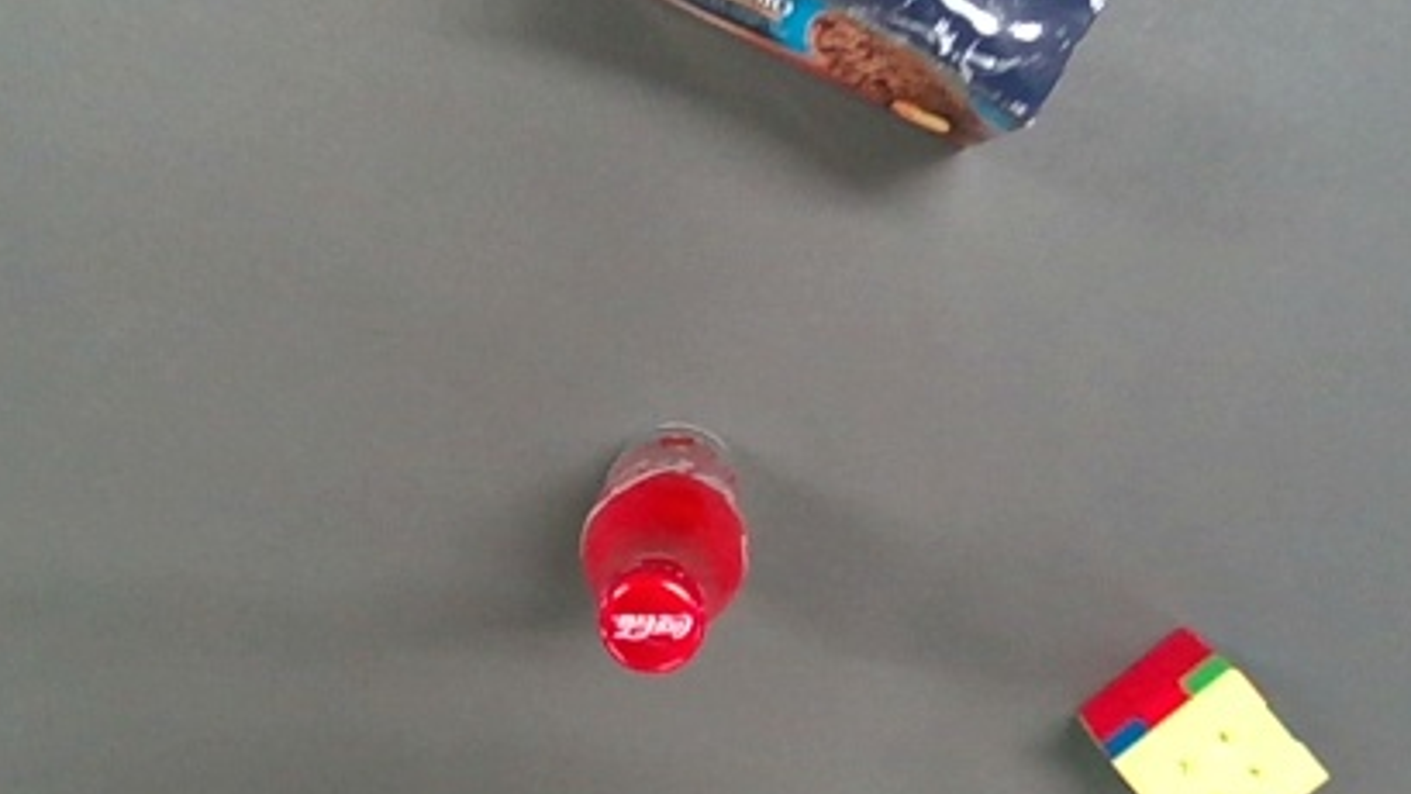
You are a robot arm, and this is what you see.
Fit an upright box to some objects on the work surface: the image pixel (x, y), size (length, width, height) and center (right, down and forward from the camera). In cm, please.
1. red bottle: [664, 547], [4.5, 4.4, 18.4], [-1.1, 3.5, 42.8] cm

